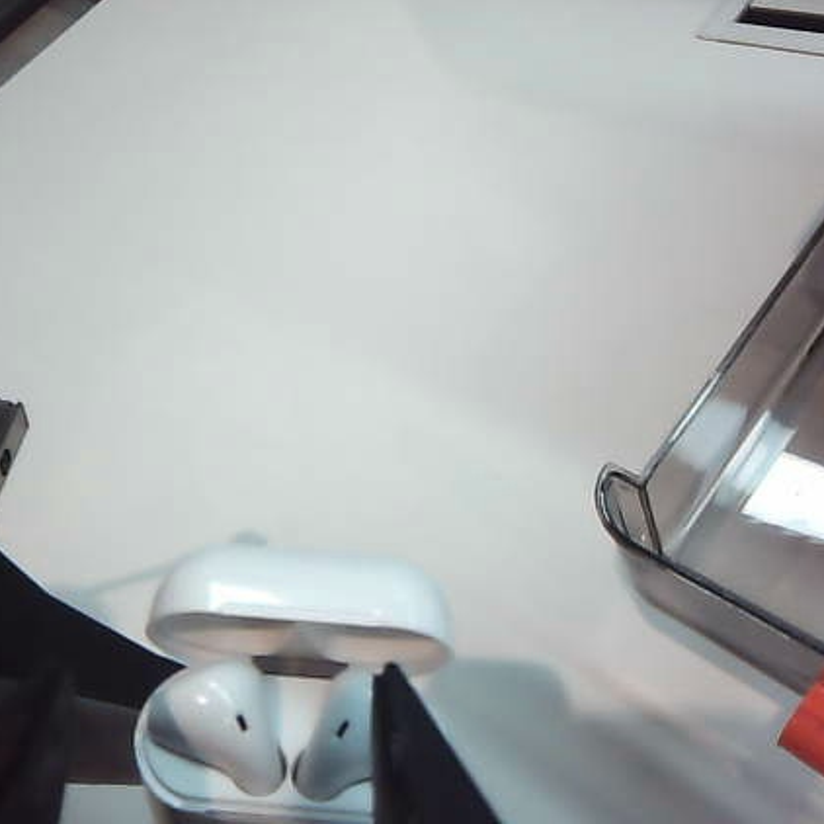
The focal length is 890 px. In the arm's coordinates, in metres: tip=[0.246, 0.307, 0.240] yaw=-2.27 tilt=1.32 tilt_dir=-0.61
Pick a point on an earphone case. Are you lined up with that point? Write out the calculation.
Earphone case: pixel (293, 698)
Spot straight below the gripper: (318, 789)
Offset right in the picture ≈ -0.005 m
Offset up in the picture ≈ 0.013 m
Picture right, in the arm's axes = (cos(yaw), sin(yaw)) = (cos(-2.27), sin(-2.27)) = (-0.644, -0.765)
Picture up, in the arm's axes = (-sin(yaw), cos(yaw)) = (0.765, -0.644)
Move = offset right × picture right + offset up × picture up = -0.005 × (-0.644, -0.765) + 0.013 × (0.765, -0.644) = (0.013, -0.005) m
Goal = tip + move = (0.246, 0.307) + (0.013, -0.005) = (0.259, 0.302) m
Length of the move = √(0.013² + (-0.005)²) = 0.014 m
Lined up (within 0.02 m)? 0.014 < 0.02, so yes
